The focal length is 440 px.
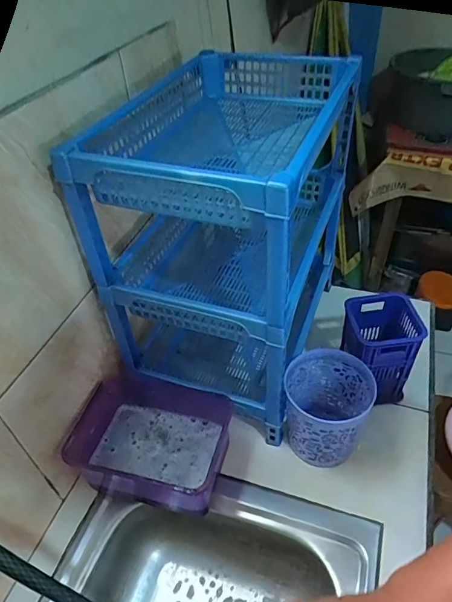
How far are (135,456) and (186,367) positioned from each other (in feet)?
0.634

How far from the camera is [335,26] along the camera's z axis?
67.13 inches

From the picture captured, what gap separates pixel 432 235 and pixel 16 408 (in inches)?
74.36

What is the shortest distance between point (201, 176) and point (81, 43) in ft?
0.870

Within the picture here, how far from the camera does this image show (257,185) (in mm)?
390

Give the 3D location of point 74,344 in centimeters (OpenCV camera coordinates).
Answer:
(-20.4, 5.8, 58.9)

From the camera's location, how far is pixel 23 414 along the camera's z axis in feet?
1.739

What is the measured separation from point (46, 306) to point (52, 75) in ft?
0.851

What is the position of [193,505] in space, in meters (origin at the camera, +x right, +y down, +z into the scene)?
(-0.044, 0.277, 0.590)

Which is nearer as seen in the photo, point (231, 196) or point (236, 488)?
point (231, 196)

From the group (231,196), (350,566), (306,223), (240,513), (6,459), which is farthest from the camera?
(306,223)

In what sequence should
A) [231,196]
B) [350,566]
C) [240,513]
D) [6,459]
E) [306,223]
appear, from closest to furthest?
[231,196], [6,459], [350,566], [240,513], [306,223]

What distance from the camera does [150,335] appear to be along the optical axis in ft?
2.604

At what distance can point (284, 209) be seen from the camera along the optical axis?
39.1 centimetres

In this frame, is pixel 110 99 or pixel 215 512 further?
pixel 215 512

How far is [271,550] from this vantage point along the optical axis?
643 millimetres

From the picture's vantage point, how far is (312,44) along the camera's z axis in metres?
1.752

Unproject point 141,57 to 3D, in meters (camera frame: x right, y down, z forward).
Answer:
(-0.119, -0.343, 0.612)

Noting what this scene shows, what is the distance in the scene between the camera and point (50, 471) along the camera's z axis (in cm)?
60.2

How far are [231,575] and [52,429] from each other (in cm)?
34.8

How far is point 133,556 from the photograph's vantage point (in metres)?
0.668

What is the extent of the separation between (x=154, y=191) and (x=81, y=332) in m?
0.255
